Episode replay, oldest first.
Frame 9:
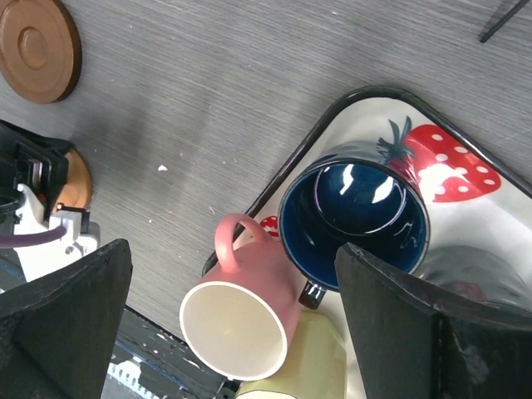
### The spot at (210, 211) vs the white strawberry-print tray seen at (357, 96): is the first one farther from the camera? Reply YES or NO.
YES

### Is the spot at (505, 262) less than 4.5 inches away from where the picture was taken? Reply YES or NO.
NO

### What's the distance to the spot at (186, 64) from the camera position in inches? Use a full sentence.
The estimated depth of the spot at (186, 64) from the camera is 12.3 inches.

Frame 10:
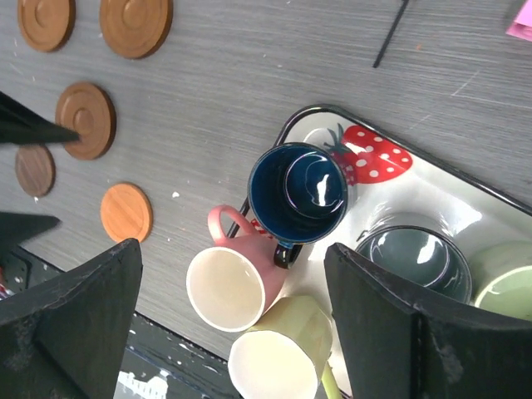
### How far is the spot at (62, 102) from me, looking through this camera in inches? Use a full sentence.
The spot at (62, 102) sits 19.7 inches from the camera.

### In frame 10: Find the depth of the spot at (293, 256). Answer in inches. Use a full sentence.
From the lens, the spot at (293, 256) is about 13.8 inches away.

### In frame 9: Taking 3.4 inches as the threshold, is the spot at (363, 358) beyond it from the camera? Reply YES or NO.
YES

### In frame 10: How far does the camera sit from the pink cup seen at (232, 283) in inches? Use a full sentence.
The pink cup seen at (232, 283) is at a depth of 13.5 inches.

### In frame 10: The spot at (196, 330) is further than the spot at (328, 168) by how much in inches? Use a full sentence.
The depth offset of the spot at (196, 330) relative to the spot at (328, 168) is 4.0 inches.

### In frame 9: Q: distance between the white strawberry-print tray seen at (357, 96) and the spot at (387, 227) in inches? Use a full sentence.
The distance of the white strawberry-print tray seen at (357, 96) from the spot at (387, 227) is about 4.1 inches.

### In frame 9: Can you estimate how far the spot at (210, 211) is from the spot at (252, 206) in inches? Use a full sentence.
The estimated distance from the spot at (210, 211) to the spot at (252, 206) is 2.1 inches.

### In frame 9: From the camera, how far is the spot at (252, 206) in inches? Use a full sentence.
From the lens, the spot at (252, 206) is about 12.7 inches away.

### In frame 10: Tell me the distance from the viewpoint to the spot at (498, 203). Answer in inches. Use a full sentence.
Relative to the camera, the spot at (498, 203) sits at a depth of 13.1 inches.

